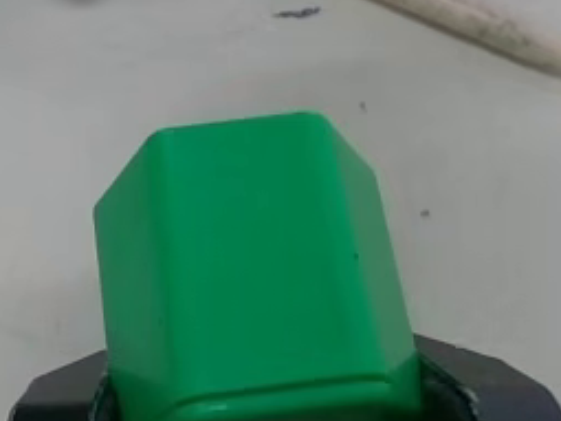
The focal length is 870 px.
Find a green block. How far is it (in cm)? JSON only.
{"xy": [258, 340], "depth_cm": 7.7}
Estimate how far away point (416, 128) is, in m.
0.114
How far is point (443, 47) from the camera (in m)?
0.118
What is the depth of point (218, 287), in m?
0.079
